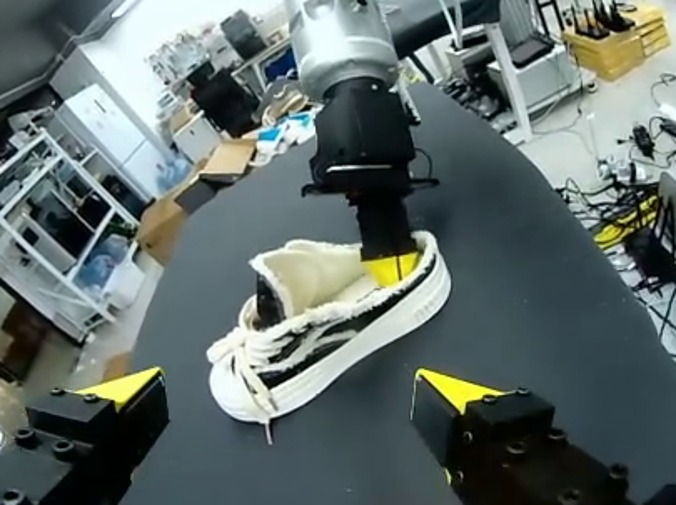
Estimate the camera's range to the point at column 461, row 367. Report lengths in meters. -> 0.26 metres or so.
Depth of the point at column 15, row 314 minus depth of the point at column 401, row 414? Report lengths in meters. -> The point at column 15, row 314 sits 2.59 metres further back.
Find the distance between the point at column 122, row 110 and the camera. Report lengths in meters. -> Roughly 3.76 metres from the viewpoint.
